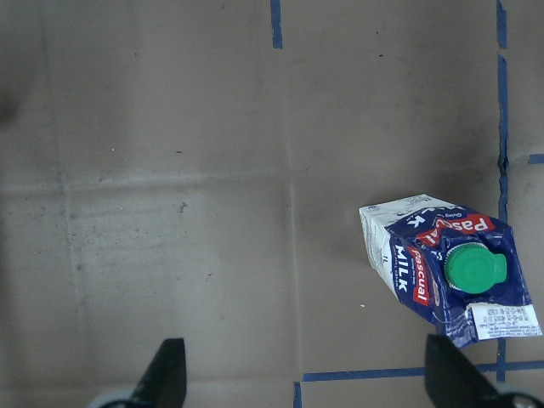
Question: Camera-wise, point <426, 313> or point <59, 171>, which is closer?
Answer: point <426, 313>

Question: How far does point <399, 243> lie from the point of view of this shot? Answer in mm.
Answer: 302mm

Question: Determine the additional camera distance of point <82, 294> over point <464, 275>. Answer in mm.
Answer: 204mm

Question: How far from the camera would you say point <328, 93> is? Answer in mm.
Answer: 427mm

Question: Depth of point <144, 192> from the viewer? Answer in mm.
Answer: 443mm

